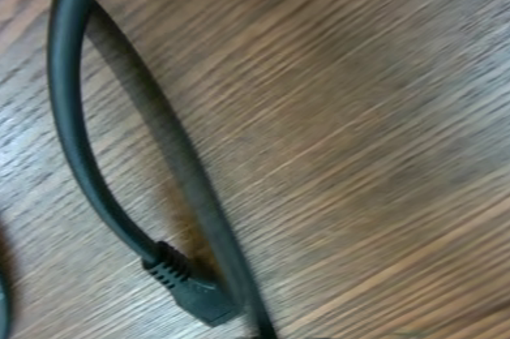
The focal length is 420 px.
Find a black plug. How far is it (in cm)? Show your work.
Pixel: (197, 294)
Opposite edges: (178, 303), (202, 272)
Size in pixels = sqrt((202 - 178)^2 + (303 - 272)^2) = 39 px
True size ≈ 1.3 cm
Distance from the camera = focal length * true size / size in pixels = 420 * 1.3 / 39 = 14.0 cm
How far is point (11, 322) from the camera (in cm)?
14.3
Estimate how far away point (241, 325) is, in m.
0.16
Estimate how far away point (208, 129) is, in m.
0.11
